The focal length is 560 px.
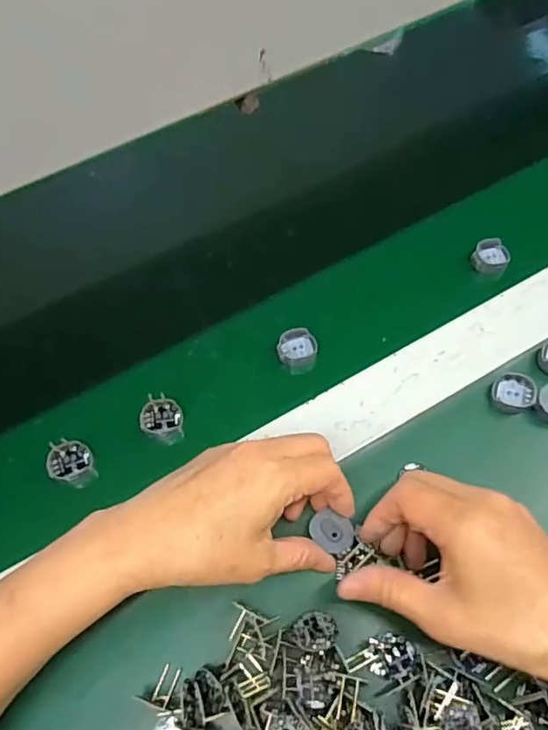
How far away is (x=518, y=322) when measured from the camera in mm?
413

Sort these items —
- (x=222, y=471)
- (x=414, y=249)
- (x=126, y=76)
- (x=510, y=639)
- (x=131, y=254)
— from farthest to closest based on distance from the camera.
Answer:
1. (x=131, y=254)
2. (x=414, y=249)
3. (x=222, y=471)
4. (x=510, y=639)
5. (x=126, y=76)

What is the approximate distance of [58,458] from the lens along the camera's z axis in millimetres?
385

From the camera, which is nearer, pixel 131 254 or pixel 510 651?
pixel 510 651

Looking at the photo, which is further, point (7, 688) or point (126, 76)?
point (7, 688)

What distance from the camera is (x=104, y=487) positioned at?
1.299 ft

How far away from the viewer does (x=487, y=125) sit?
957 millimetres

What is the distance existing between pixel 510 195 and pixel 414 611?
36.4 centimetres

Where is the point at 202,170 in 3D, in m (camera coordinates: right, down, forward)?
(-0.110, -0.304, 0.903)

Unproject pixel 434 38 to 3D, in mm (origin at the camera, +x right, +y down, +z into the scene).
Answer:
(249, -503, 885)

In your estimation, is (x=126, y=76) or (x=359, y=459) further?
(x=359, y=459)

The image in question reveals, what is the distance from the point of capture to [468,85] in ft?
3.04

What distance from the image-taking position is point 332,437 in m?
0.38

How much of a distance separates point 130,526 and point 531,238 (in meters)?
0.39

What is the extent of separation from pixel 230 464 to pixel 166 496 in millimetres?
38

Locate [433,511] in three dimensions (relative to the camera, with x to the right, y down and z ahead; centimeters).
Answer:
(8.3, 7.6, 28.2)

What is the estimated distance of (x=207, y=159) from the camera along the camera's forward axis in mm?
894

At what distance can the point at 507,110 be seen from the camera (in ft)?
3.12

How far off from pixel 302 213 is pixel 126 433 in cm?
67.8

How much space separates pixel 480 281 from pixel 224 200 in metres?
0.57

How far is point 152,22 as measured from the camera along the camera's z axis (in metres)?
0.17

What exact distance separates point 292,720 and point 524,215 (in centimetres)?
41.9

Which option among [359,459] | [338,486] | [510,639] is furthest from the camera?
[359,459]
